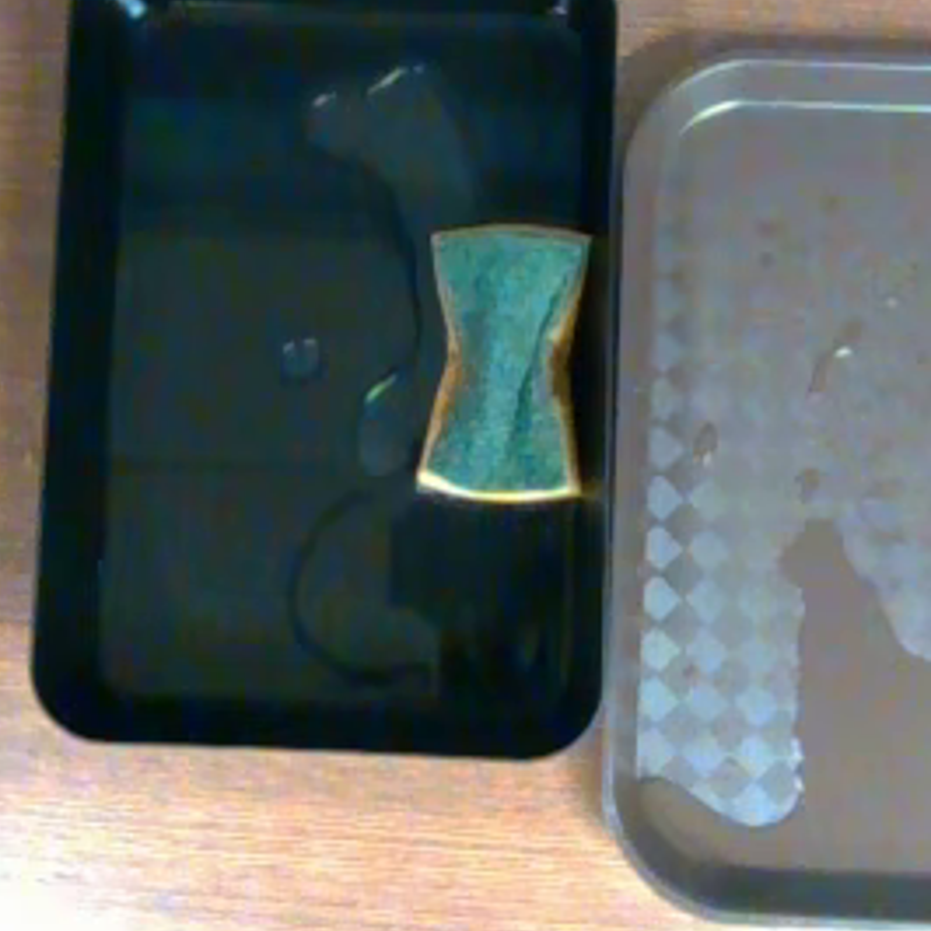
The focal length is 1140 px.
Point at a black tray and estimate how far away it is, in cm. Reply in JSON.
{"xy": [225, 166], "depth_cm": 42.2}
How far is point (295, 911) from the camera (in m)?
0.399
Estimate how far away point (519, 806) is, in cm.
40.1
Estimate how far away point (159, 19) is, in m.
0.426
